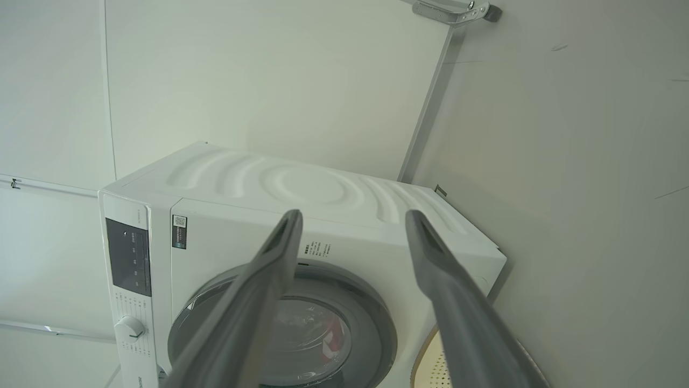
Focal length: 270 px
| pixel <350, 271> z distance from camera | 20.7 in |
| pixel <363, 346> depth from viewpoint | 23.2 in |
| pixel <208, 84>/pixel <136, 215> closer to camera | pixel <136, 215> |
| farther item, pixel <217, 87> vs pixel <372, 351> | pixel <217, 87> |
